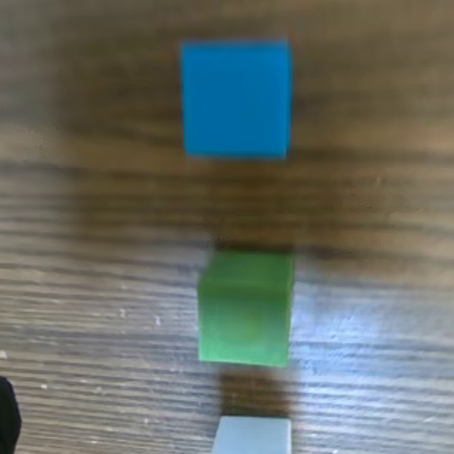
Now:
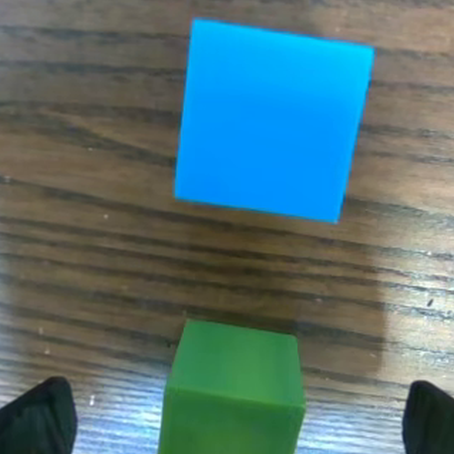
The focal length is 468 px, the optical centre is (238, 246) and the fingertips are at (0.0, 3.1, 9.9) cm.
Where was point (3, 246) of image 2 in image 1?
[91, 215]
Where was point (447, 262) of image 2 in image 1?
[394, 187]
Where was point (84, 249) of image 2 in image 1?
[142, 210]
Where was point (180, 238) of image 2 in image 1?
[203, 194]
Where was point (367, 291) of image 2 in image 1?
[339, 216]
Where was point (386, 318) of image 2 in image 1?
[356, 235]
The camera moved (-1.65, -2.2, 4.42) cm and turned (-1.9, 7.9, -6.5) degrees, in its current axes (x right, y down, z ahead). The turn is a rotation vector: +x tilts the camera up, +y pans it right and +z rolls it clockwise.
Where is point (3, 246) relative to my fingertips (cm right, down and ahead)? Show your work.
Same point in image 1: (91, 215)
Lens distortion: small
Without the rotation = (91, 215) rotated by (1.9, -7.9, 6.5) degrees = (22, 176)
Disparity in y = 176 − 246 = -70 px
Pixels from centre = 176 − 246 = -70 px
Depth = (focal length × move down − pixels from centre × move ahead) / disparity = (468 × (-2.2) − (-70) × 4.42) / (-70) = (-1029.6 − (-309.4)) / (-70) = -720.2 / (-70) = 10.3 cm
Right of the camera = (x − centre x) × depth / focal length = (3 − 238) × 10.3 / 468 = -5.2 cm
Down from the camera = (y − centre y) × depth / focal length = (246 − 246) × 10.3 / 468 = 0.0 cm
From the fingertips = (right, down, depth) − fingertips = (-5.2, 0.0, 10.3) − (0.0, 3.1, 9.9) = (-5.2, -3.1, 0.4) cm
Between the fingers? no
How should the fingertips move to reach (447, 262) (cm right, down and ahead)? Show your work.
Same point in image 1: (394, 187)
Lens distortion: small
Without the rotation = (394, 187) rotated by (1.9, -7.9, 6.5) degrees = (332, 188)
Disparity in x = 332 − 447 = -115 px
Pixels from centre = 332 − 238 = 94 px
Depth = (focal length × move right − pixels from centre × move ahead) / disparity = (468 × (-1.65) − 94 × 4.42) / (-115) = (-772.2 − 415.48) / (-115) = -1187.68 / (-115) = 10.3 cm
Right of the camera = (x − centre x) × depth / focal length = (447 − 238) × 10.3 / 468 = 4.6 cm
Down from the camera = (y − centre y) × depth / focal length = (262 − 246) × 10.3 / 468 = 0.4 cm
From the fingertips = (right, down, depth) − fingertips = (4.6, 0.4, 10.3) − (0.0, 3.1, 9.9) = (4.6, -2.7, 0.4) cm
Between the fingers? no
